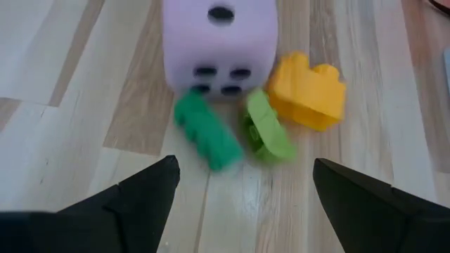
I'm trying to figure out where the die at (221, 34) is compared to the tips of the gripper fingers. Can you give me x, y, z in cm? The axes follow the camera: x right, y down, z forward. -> -1.3, -7.7, 3.3
